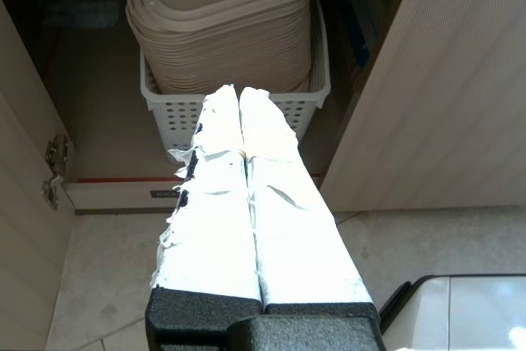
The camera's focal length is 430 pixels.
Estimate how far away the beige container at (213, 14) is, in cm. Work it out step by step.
Physical size ≈ 23.0 cm
Edge pixels: (127, 15), (309, 13)
Size in pixels = √((309 - 127)² + (15 - 13)²) = 182 px
Distance = focal length · physical size / size in pixels = 430 · 23.0 / 182 = 54.3 cm
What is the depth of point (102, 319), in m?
0.68
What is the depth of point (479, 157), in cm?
59.0
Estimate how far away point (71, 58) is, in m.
0.92
